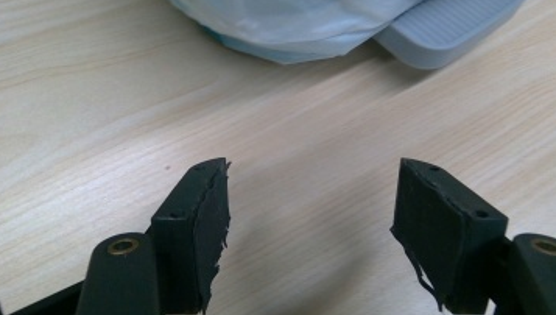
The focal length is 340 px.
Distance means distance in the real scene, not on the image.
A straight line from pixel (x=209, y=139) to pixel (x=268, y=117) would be 0.026 m long.
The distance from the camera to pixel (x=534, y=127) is 0.145 m.
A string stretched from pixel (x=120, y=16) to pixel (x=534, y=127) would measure 0.196 m.
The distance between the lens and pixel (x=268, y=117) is 0.143 m.
